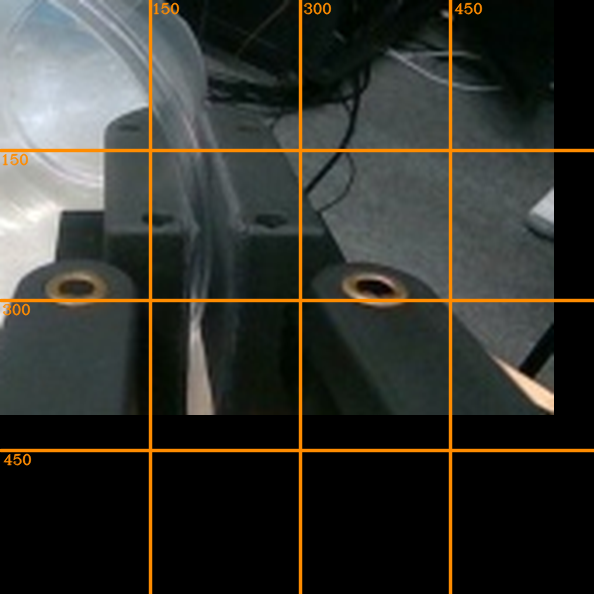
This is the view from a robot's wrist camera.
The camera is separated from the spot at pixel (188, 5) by 1.67 m.
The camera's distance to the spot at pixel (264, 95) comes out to 1.83 m.
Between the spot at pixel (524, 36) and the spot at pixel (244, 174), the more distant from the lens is the spot at pixel (524, 36).
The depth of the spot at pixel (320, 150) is 1.74 m.
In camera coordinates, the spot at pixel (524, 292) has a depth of 1.51 m.
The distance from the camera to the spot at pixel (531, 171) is 1.81 m.
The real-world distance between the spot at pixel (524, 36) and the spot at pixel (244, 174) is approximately 1.80 m.
